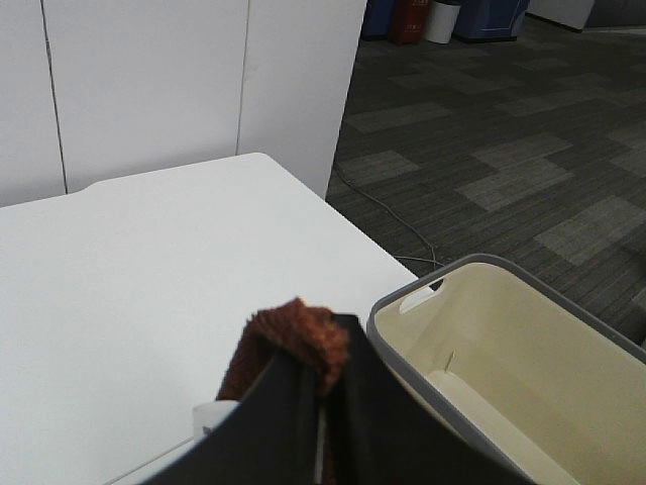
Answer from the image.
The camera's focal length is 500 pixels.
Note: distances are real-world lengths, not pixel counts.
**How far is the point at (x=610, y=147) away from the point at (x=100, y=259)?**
380.6 cm.

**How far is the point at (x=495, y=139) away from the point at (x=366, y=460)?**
362.0 cm.

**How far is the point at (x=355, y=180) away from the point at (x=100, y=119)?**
182.1 cm.

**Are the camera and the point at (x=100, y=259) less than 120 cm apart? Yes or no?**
Yes.

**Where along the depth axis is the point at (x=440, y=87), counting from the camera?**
420.2 cm.

